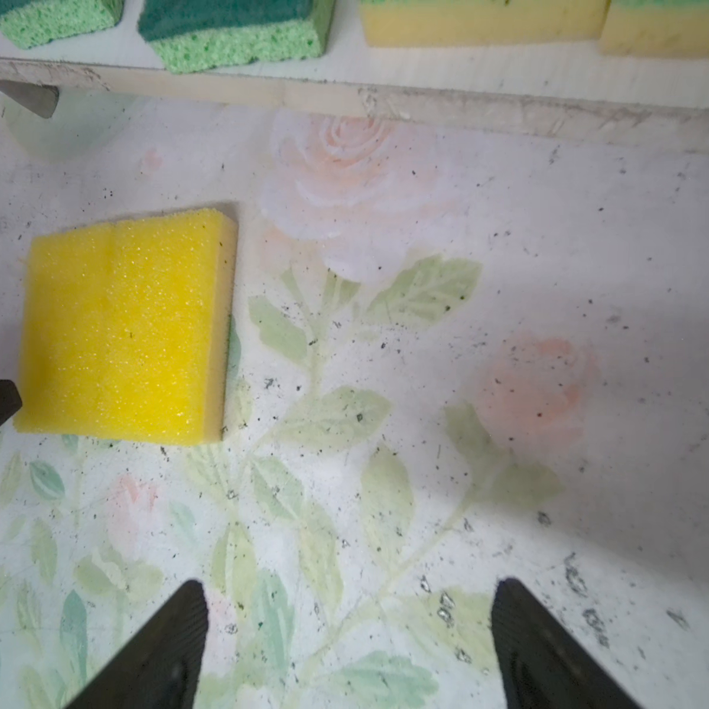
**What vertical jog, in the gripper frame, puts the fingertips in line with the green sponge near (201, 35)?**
The gripper's vertical error to the green sponge near (201, 35), expressed in its own frame, is 12.4 cm up.

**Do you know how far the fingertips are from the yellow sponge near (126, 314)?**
Distance from the fingertips to the yellow sponge near (126, 314): 19.2 cm.

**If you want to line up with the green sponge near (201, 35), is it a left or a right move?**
Compared with the jaws, the green sponge near (201, 35) is off to the left.

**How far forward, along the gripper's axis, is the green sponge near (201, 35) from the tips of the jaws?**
For the fingertips to be even with the green sponge near (201, 35), the arm must advance 11.3 cm.

